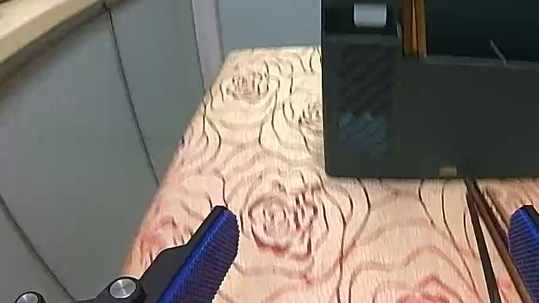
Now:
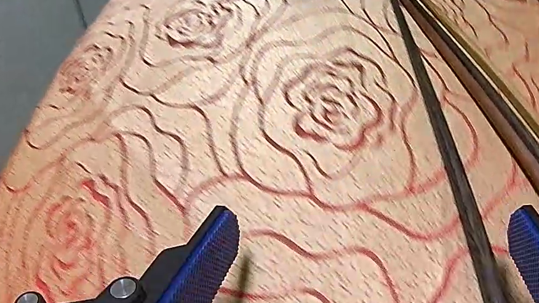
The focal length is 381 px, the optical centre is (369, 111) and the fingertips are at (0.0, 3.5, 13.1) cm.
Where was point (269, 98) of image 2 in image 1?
out of view
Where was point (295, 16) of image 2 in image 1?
[381, 227]
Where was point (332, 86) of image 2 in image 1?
out of view
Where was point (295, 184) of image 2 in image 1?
out of view
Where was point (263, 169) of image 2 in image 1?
out of view
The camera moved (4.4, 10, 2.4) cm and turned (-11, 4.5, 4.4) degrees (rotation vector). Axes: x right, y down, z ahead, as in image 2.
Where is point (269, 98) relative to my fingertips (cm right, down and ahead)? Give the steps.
Match in image 1: out of view, so can't triangulate
Depth by eye ≈ 19.5 cm
Right of the camera ≈ -5.3 cm
Down from the camera ≈ -0.7 cm
Offset = (right, down, depth) - fingertips = (-5.3, -0.7, 19.5) - (0.0, 3.5, 13.1) = (-5.3, -4.2, 6.4) cm
Between the fingers? no
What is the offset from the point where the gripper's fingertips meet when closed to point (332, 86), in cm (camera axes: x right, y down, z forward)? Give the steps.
Match in image 1: out of view, so can't triangulate
Depth by eye ≈ 20.3 cm
Right of the camera = (x - centre x) * depth / focal length = (332 - 369) * 20.3 / 381 = -2.0 cm
Down from the camera = (y - centre y) * depth / focal length = (86 - 111) * 20.3 / 381 = -1.3 cm
Offset = (right, down, depth) - fingertips = (-2.0, -1.3, 20.3) - (0.0, 3.5, 13.1) = (-2.0, -4.8, 7.2) cm
Between the fingers? no
